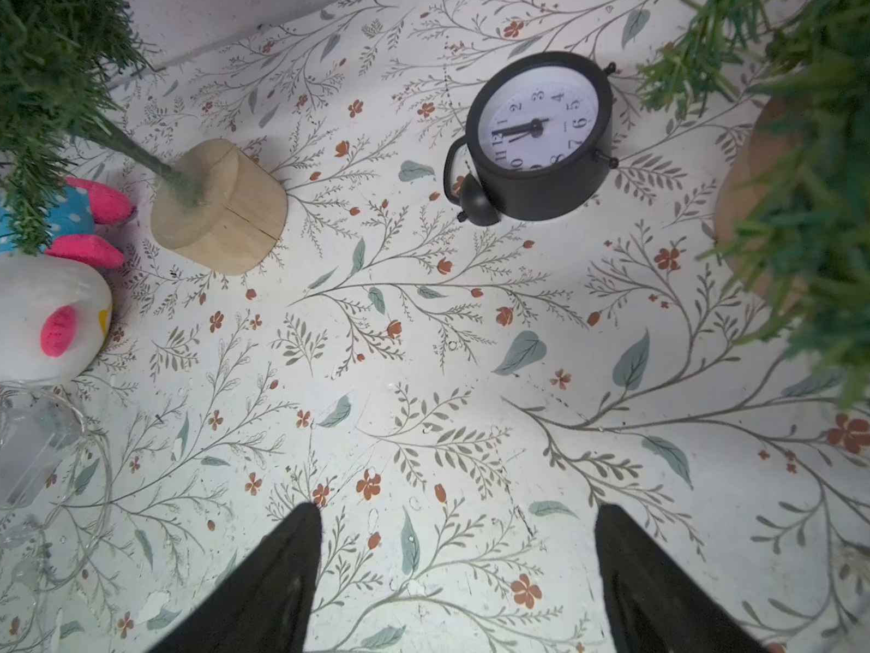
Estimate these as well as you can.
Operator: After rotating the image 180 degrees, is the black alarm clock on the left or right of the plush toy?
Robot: left
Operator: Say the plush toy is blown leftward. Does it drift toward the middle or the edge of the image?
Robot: the edge
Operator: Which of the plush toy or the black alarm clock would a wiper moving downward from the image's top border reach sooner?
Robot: the black alarm clock
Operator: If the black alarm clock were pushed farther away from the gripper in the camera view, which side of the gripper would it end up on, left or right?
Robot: right
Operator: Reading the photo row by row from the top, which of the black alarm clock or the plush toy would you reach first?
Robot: the black alarm clock
